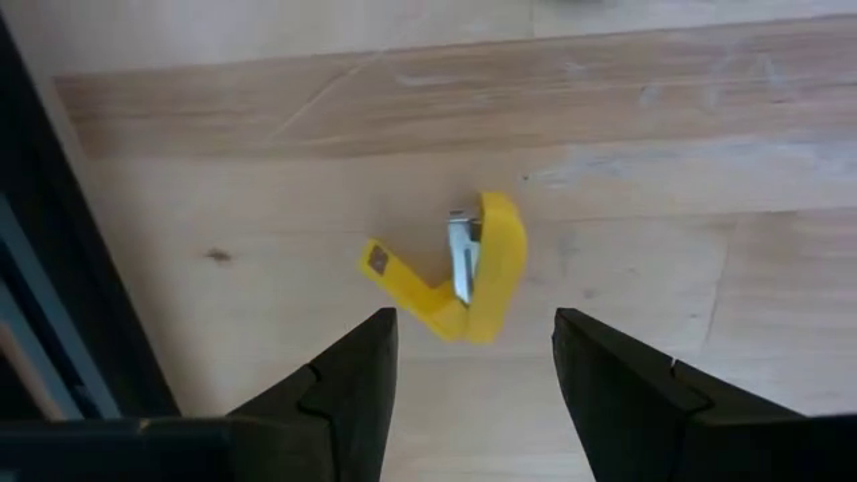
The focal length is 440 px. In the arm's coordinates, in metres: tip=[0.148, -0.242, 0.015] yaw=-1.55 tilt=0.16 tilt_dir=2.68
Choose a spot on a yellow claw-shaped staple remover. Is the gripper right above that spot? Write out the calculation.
Yellow claw-shaped staple remover: pixel (468, 273)
Spot straight below the gripper: (472, 304)
Error right in the picture ~ -0.002 m
Error up in the picture ~ 0.008 m
Picture right, in the arm's axes = (cos(yaw), sin(yaw)) = (cos(-1.55), sin(-1.55)) = (0.021, -1.000)
Picture up, in the arm's axes = (-sin(yaw), cos(yaw)) = (1.000, 0.021)
Move = error right * picture right + error up * picture up = -0.002 * (0.021, -1.000) + 0.008 * (1.000, 0.021) = (0.008, 0.002) m
New position = tip + move = (0.148, -0.242) + (0.008, 0.002) = (0.156, -0.240) m
Length of the move = sqrt(0.008**2 + 0.002**2) = 0.008 m
Lined up (within 0.02 m)? 0.008 < 0.02, so yes
